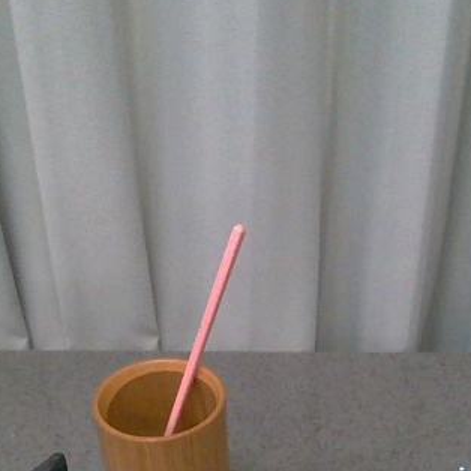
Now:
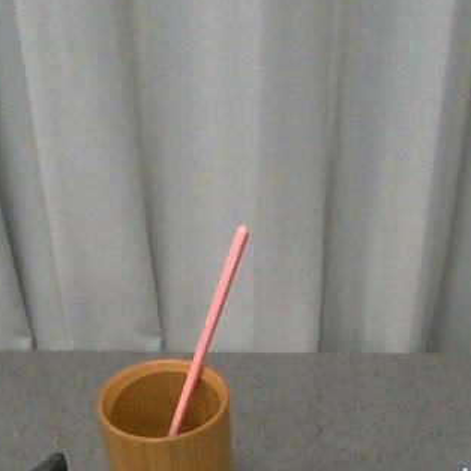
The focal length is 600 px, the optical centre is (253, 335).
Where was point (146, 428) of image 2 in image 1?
[142, 427]
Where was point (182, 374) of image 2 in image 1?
[178, 373]
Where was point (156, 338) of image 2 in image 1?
[153, 337]
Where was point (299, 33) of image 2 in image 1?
[294, 32]
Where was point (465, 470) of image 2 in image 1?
[462, 468]
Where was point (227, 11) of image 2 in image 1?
[222, 10]
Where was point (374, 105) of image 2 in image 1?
[370, 104]
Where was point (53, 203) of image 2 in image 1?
[48, 202]
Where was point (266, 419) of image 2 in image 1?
[263, 418]
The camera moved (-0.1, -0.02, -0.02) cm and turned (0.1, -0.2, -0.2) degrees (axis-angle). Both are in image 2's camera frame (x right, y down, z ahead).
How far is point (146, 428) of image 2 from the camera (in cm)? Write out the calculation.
Same point in image 1: (142, 427)
Lens distortion: small
Corrected for the turn = (142, 427) rotated by (-0.1, 0.2, 0.2) degrees = (144, 428)
Shift in x = 144 - 146 = -2 px, too small to triangulate
Estimated depth: about 41.6 cm
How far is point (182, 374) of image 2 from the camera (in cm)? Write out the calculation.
Same point in image 1: (178, 373)
Lens distortion: small
Corrected for the turn = (178, 373) rotated by (-0.1, 0.2, 0.2) degrees = (180, 374)
Shift in x = 180 - 182 = -2 px, too small to triangulate
Estimated depth: about 40.2 cm
